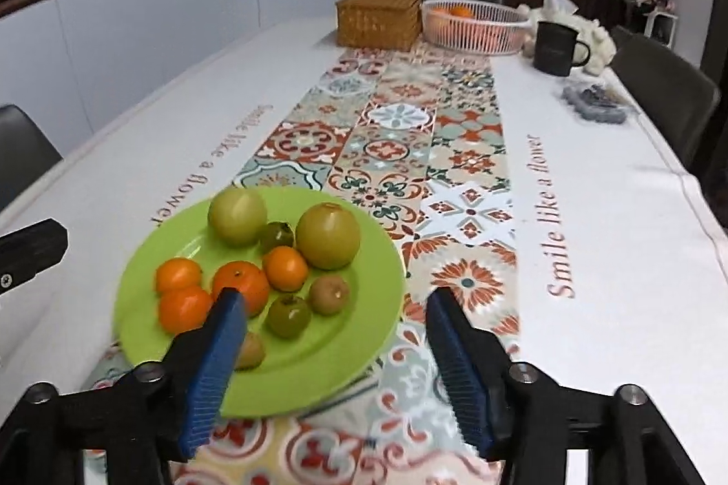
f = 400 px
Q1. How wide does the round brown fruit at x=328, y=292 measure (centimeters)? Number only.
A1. 2.8

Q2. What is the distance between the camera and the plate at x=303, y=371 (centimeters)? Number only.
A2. 22.7

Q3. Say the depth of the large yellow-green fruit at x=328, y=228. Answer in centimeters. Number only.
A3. 28.5

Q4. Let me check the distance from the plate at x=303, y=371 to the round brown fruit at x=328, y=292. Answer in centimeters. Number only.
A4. 5.8

